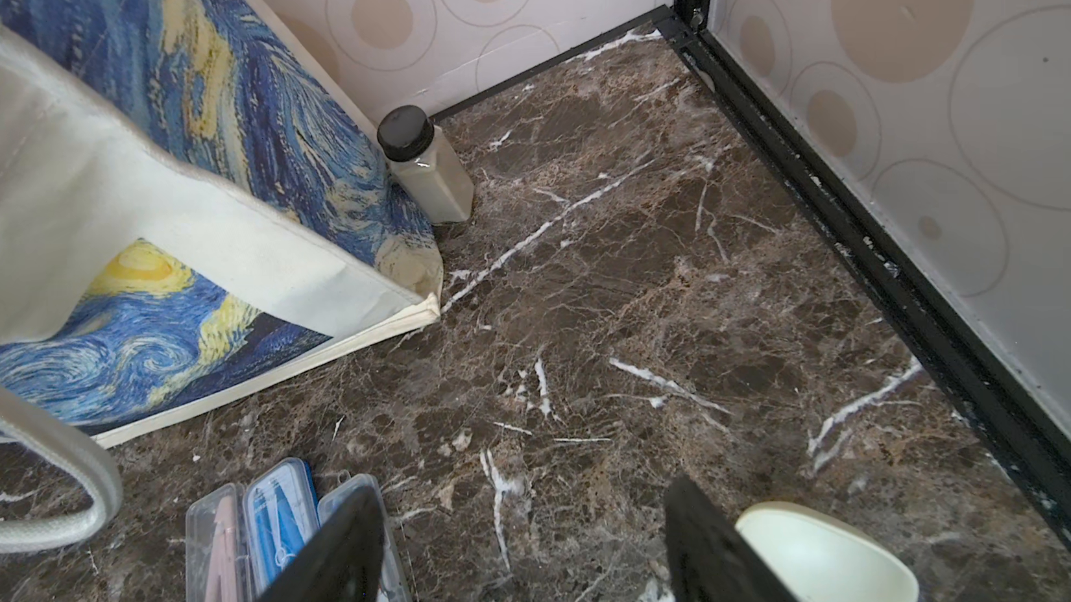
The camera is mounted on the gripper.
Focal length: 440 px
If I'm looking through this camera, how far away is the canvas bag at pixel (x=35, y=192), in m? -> 0.151 metres
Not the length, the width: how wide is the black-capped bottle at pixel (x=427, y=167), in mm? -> 52 millimetres
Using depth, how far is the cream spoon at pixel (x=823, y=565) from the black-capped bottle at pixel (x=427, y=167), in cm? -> 33.3 centimetres
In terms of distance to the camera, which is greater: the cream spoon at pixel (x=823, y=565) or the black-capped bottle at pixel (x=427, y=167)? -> the black-capped bottle
